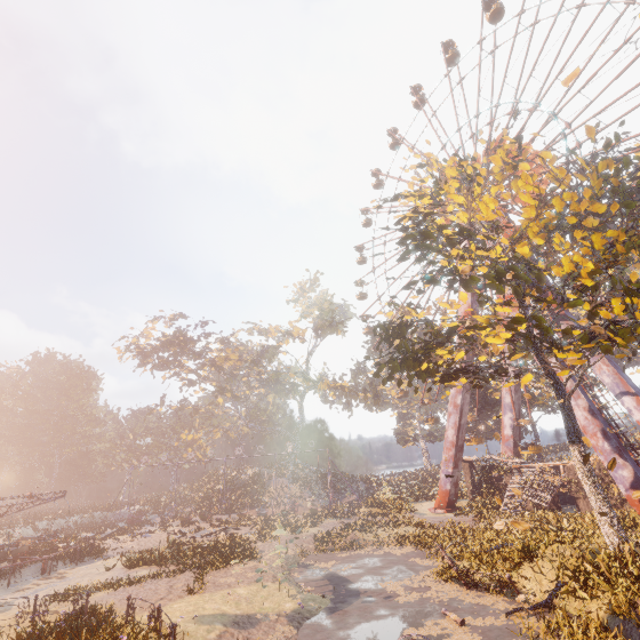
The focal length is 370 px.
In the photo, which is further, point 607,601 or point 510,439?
point 510,439

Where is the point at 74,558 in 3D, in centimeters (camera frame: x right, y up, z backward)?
(-1479, -1446, -2187)

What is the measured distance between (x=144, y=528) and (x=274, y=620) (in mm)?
31032

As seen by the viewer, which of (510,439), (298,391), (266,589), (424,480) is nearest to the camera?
(266,589)

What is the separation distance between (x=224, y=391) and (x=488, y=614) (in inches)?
1659

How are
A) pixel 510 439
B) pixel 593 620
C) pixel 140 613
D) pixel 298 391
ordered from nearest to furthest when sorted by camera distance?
pixel 593 620, pixel 140 613, pixel 510 439, pixel 298 391

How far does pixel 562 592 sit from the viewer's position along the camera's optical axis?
447 inches

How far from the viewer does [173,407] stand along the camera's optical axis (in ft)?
175

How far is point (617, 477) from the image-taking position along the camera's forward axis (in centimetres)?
2001

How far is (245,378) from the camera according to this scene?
2254 inches

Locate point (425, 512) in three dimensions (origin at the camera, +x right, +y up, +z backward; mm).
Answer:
(9070, -16587, -30892)

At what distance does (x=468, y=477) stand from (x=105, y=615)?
28153 mm

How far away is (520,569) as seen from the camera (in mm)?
13332

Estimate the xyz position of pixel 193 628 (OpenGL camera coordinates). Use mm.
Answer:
(-3946, -9675, -11262)

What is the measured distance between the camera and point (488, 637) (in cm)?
1028

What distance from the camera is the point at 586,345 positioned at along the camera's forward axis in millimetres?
11947

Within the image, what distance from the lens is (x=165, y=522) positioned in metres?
38.9

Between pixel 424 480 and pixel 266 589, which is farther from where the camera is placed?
pixel 424 480

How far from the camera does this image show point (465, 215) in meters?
12.8

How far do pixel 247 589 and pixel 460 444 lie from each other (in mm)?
21782

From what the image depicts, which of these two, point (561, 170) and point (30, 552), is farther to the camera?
point (30, 552)

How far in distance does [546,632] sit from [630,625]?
2.04 m

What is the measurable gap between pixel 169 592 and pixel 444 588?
11.2 m
